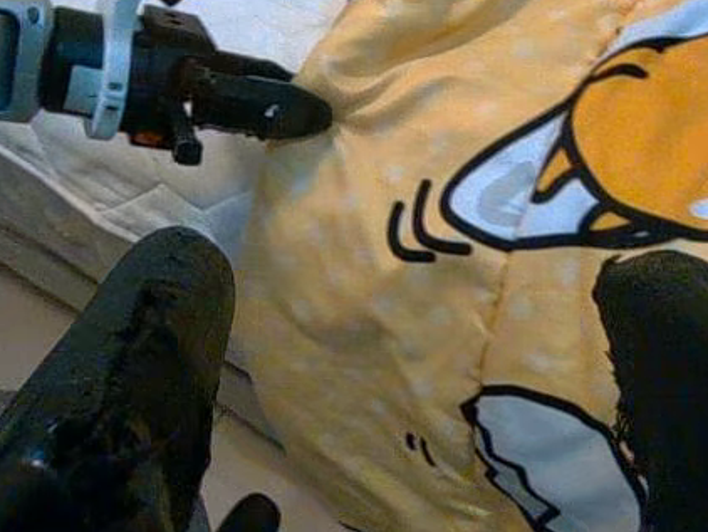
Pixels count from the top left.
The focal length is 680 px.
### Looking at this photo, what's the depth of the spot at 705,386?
It's about 76 mm away.

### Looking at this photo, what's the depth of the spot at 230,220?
It's about 424 mm away.

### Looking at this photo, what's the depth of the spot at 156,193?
It's about 467 mm away.

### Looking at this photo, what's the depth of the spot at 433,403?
It's about 352 mm away.

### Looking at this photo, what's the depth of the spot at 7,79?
It's about 279 mm away.

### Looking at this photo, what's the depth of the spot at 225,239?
It's about 432 mm away.

